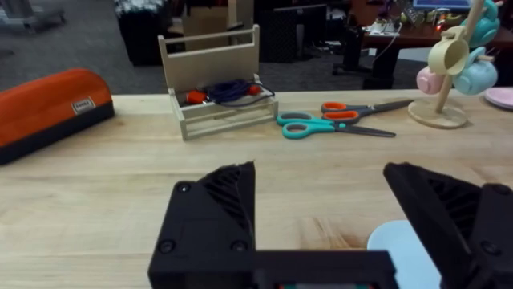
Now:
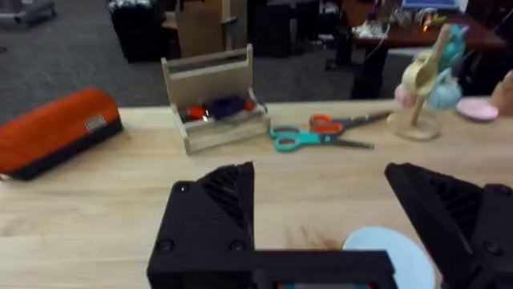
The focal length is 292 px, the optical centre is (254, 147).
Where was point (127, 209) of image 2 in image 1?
[112, 197]
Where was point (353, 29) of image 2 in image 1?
[363, 28]
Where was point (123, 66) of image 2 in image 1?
[128, 69]
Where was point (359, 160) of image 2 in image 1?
[379, 149]
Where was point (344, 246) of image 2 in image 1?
[368, 243]
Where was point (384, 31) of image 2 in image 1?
[396, 30]
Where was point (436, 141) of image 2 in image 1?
[466, 130]
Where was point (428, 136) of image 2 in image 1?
[456, 124]
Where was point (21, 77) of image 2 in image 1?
[26, 79]
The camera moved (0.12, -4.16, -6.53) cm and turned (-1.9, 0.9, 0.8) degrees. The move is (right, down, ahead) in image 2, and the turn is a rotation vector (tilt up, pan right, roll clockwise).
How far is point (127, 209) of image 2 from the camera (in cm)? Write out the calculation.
Match in image 1: (112, 197)
Lens distortion: small
With the camera's turn undone = (112, 197) rotated by (1.9, -0.9, -0.8) degrees = (108, 189)
Parallax in y = 189 − 209 = -20 px
Pixels from centre = 189 − 147 = 42 px
Depth = (focal length × move down − pixels from centre × move ahead) ÷ parallax = (292 × (-4.16) − 42 × (-6.53)) ÷ (-20) = (-1214.72 − (-274.26)) ÷ (-20) = -940.46 ÷ (-20) = 47.0 cm
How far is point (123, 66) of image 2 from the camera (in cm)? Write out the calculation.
Match in image 1: (128, 69)
Lens distortion: small
With the camera's turn undone = (128, 69) rotated by (1.9, -0.9, -0.8) degrees = (120, 60)
Parallax in y = 60 − 66 = -6 px, too small to triangulate
Estimated depth ≈ 314.4 cm
